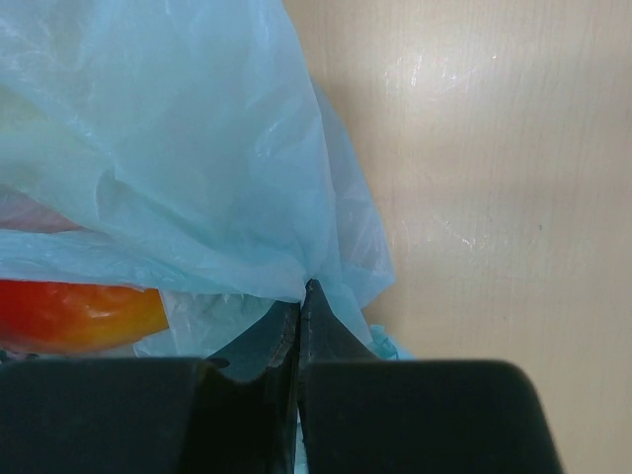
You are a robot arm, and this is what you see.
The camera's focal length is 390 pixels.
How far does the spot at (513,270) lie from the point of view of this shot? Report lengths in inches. 6.4 in.
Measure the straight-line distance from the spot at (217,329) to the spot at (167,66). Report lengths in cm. The distance is about 9.8 cm.
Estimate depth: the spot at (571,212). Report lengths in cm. The depth is 15.5 cm.
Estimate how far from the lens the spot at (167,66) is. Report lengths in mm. The depth is 138 mm.
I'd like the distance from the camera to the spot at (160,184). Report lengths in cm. Estimated at 14.1 cm.
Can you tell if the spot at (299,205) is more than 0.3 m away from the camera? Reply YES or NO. NO.
